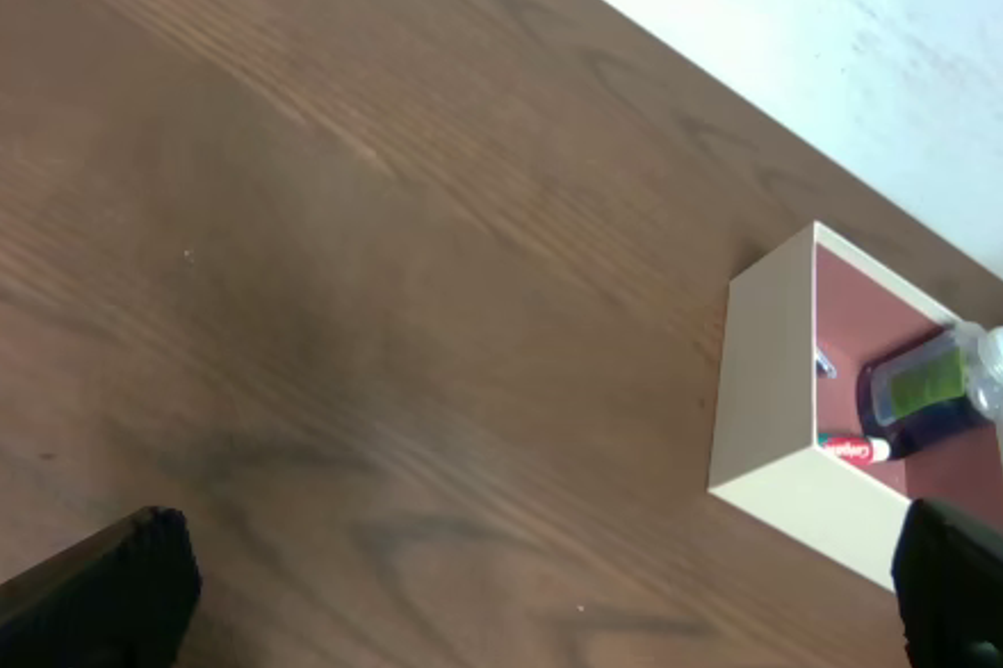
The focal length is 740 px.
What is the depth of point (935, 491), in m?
0.548
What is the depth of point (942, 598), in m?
0.085
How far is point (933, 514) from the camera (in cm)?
8.8
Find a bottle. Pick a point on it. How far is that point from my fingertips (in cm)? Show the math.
Where the fingertips would meet: at (520, 541), depth ≈ 9.5 cm
Bottle: at (935, 390), depth ≈ 52.9 cm
Ahead = object depth − fingertip depth = 52.9 − 9.5 = 43.4 cm
Right of the fingertips ≈ 29.4 cm
Down from the fingertips ≈ 4.6 cm
Total distance = √(ahead² + right² + down²) = √(43.4² + 29.4² + 4.6²) = 52.6 cm
